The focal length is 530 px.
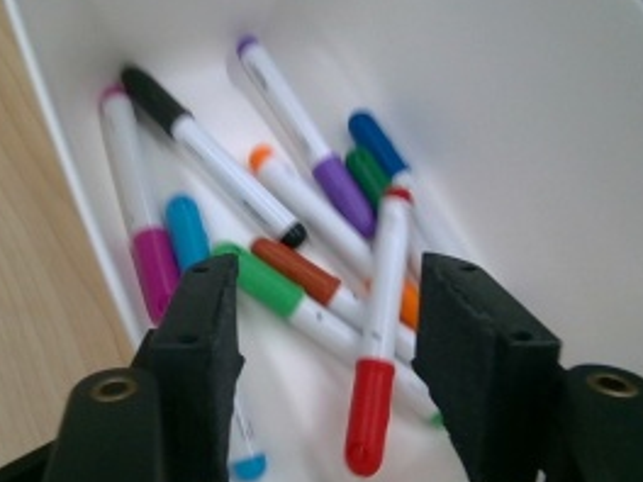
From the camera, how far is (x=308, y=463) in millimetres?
238

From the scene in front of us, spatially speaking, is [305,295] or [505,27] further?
[305,295]

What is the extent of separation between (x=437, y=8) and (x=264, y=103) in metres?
0.107

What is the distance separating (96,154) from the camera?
0.270 meters

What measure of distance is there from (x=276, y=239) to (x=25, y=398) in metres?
0.136

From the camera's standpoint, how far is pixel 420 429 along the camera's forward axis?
25.4 cm

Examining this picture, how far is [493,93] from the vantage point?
0.241 meters

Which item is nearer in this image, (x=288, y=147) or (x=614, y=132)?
(x=614, y=132)

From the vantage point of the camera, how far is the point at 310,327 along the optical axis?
252 millimetres

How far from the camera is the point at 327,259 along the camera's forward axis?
27.8cm

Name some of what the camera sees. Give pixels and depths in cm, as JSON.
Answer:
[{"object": "red-capped marker", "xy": [376, 368], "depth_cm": 23.4}]

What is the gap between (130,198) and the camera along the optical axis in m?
0.259

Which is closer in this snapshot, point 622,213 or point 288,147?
point 622,213

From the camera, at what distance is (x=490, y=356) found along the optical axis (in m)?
0.074

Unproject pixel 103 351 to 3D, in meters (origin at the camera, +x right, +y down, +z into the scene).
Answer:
(-0.102, 0.052, 0.238)

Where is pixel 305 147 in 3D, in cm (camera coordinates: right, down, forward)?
(-0.9, -5.1, 29.2)

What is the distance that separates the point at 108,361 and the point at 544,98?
0.219 meters

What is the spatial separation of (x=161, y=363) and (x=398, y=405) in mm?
205
